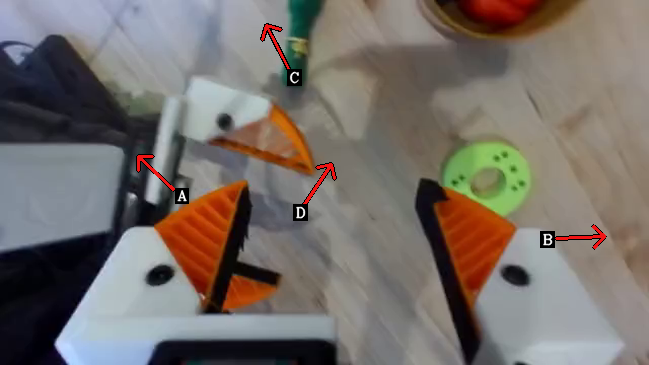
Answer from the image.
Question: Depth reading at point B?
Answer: The depth at point B is 0.418 meters.

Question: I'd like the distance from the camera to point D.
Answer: Along the camera's viewing axis, point D is 0.426 meters out.

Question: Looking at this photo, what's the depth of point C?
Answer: By my estimate, point C is 0.388 meters from the camera.

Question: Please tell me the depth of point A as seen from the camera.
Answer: The depth at point A is 0.236 meters.

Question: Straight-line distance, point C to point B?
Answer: Straight-line distance, point C to point B: 0.441 meters.

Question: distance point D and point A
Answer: The real-world distance between point D and point A is approximately 0.227 meters.

